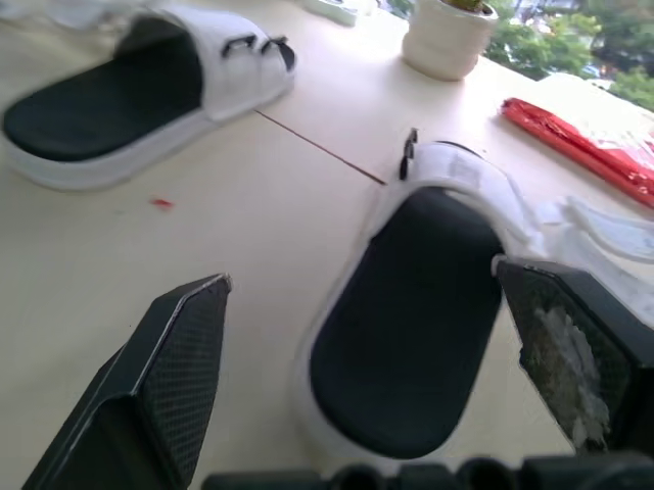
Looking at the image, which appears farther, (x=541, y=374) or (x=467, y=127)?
(x=467, y=127)

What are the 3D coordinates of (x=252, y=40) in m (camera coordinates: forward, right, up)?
(0.291, -0.054, 0.154)

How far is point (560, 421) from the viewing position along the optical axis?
0.238ft

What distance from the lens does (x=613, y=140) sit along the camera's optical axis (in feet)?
1.323

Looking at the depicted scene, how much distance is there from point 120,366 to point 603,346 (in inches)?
3.02

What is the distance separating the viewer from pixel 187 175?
0.246 meters

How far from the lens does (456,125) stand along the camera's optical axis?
396 mm

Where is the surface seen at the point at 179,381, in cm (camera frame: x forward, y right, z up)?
(7.0, -2.6, -2.4)

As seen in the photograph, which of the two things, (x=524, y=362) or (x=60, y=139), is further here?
(x=60, y=139)

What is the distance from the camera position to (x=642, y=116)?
18.59 inches

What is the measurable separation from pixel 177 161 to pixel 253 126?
0.071 m

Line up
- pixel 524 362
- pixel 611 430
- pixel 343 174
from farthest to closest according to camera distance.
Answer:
pixel 343 174 → pixel 524 362 → pixel 611 430

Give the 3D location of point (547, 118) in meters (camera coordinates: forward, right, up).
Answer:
(0.407, 0.231, 0.135)

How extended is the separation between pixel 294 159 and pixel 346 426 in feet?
0.627

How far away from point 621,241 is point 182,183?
1.062 feet

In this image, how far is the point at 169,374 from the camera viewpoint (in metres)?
0.067

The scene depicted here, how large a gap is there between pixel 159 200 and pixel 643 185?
16.60 inches

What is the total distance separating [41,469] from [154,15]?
295 mm

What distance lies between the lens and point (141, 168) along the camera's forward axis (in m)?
0.240

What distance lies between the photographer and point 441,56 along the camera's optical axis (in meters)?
0.452

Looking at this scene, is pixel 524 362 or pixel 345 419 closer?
pixel 524 362

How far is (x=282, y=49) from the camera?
35.2cm

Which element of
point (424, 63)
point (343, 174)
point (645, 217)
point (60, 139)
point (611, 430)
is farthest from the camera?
point (424, 63)
